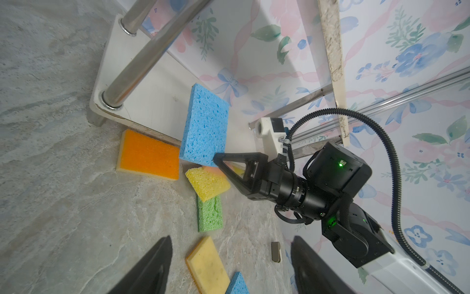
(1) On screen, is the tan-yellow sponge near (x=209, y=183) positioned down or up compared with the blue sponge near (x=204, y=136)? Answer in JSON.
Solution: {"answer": "down"}
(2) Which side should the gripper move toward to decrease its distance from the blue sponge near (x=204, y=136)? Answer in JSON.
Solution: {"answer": "left"}
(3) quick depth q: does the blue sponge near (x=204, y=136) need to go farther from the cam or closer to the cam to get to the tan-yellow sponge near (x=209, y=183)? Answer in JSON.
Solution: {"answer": "farther"}
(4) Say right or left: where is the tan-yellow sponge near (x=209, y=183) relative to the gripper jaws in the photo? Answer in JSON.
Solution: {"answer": "left"}
